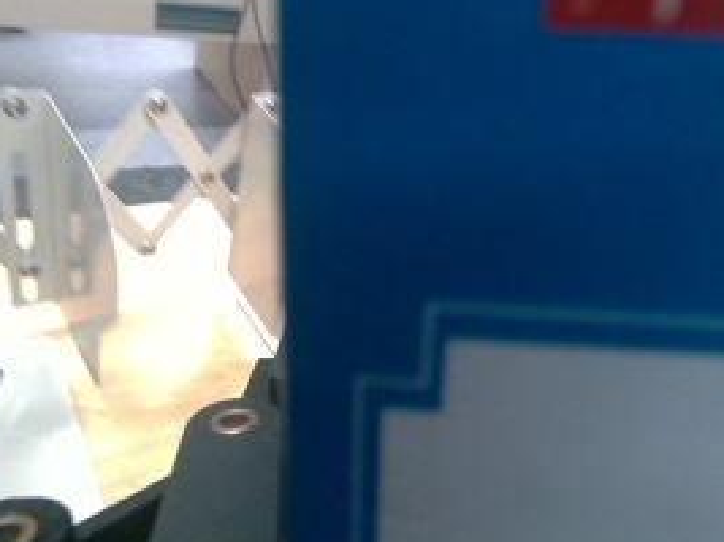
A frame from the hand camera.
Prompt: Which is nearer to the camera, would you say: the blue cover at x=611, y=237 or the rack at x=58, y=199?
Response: the blue cover

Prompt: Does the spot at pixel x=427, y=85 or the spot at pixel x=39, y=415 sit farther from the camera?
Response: the spot at pixel x=39, y=415

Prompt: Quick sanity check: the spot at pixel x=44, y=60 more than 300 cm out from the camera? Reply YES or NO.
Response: NO

